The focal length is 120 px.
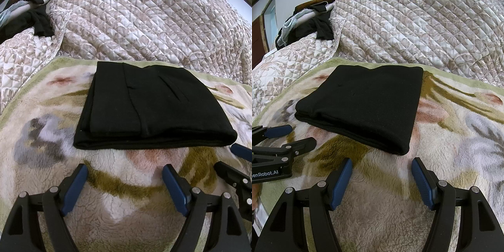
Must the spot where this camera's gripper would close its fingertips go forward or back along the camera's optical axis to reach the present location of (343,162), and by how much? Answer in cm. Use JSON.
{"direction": "back", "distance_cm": 2.4}

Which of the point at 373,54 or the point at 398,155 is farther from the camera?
the point at 373,54

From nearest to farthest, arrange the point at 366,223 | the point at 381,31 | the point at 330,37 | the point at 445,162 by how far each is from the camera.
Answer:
the point at 366,223 < the point at 445,162 < the point at 381,31 < the point at 330,37

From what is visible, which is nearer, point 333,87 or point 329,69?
point 333,87

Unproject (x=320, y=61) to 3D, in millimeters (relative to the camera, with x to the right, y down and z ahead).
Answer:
(-241, -272, 403)

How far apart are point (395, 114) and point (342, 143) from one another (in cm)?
6.8

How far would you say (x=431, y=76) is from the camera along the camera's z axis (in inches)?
10.36

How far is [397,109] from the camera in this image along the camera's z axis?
0.131 metres

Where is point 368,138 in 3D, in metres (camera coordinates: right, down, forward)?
(-0.010, 0.013, 0.127)

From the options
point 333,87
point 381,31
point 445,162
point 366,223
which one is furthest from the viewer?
point 381,31

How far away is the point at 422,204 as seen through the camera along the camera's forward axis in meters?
0.080

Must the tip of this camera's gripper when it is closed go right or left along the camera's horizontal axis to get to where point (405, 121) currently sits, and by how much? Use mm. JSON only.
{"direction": "right", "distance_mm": 24}

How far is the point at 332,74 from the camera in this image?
0.811 ft

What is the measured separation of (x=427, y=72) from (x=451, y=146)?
231mm

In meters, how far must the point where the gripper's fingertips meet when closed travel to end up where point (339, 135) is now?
0.062

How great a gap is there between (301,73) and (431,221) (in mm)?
512

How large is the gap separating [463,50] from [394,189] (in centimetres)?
42.7

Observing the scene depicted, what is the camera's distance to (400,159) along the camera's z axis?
0.384 feet

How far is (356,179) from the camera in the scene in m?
0.104

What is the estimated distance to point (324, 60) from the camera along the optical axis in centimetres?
41.7

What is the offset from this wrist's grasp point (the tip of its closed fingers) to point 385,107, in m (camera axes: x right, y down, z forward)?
(0.003, -0.063, 0.008)

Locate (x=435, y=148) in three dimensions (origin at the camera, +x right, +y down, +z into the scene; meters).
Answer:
(0.065, 0.025, 0.123)

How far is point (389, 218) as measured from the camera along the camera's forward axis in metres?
0.075

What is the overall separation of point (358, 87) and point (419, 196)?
168 millimetres

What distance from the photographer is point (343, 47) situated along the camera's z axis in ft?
1.398

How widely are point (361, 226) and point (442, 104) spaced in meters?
0.205

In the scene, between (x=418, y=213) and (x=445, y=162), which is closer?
(x=418, y=213)
